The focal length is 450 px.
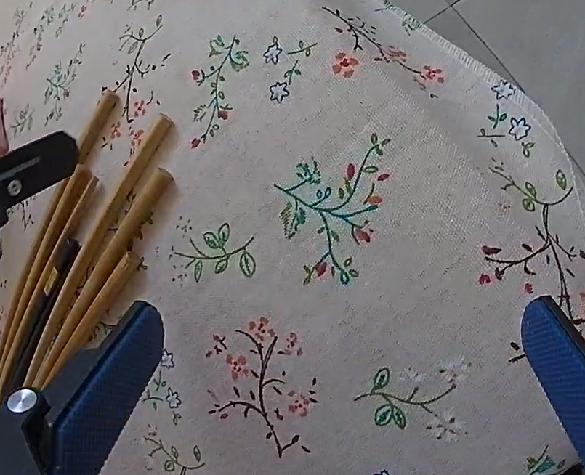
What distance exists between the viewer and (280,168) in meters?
0.173

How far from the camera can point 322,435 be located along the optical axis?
6.21 inches

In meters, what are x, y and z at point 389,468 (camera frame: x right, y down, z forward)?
(0.033, 0.085, 0.145)

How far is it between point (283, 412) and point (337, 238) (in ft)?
0.236

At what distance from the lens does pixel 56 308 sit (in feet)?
0.759

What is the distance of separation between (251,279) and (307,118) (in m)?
0.067

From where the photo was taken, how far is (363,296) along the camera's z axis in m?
0.154

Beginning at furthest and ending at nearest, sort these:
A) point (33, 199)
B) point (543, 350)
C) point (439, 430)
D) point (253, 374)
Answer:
point (33, 199) > point (253, 374) > point (439, 430) > point (543, 350)

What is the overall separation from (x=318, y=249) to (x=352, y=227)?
0.015m

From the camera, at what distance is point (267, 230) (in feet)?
0.571

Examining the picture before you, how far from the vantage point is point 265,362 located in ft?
0.561

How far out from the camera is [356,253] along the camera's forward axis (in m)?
0.156

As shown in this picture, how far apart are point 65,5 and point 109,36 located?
0.091 metres

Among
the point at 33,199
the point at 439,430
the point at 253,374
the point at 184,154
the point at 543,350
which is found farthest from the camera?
the point at 33,199

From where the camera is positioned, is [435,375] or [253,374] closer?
[435,375]

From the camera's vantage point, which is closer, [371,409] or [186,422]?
[371,409]

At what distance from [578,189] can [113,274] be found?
0.681ft

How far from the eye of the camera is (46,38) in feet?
0.939

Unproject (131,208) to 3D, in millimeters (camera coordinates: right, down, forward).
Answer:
(-77, -12, 205)

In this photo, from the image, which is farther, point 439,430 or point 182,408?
point 182,408

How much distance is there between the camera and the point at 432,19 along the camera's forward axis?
0.412 metres

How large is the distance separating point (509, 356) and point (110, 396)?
0.379 ft

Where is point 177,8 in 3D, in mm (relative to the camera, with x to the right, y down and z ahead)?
(-65, -120, 213)
